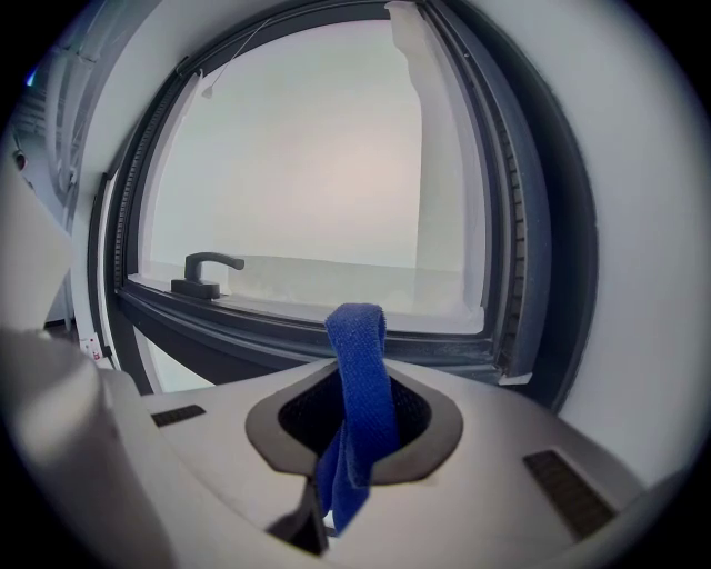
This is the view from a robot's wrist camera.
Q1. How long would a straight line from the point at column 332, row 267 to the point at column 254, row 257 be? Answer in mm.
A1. Best guess: 114 millimeters.

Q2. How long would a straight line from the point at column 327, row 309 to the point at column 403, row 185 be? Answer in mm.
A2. Best guess: 167 millimeters.

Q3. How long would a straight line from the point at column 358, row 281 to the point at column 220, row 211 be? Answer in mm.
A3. Best guess: 249 millimeters.

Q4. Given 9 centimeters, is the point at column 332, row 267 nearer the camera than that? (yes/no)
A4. no

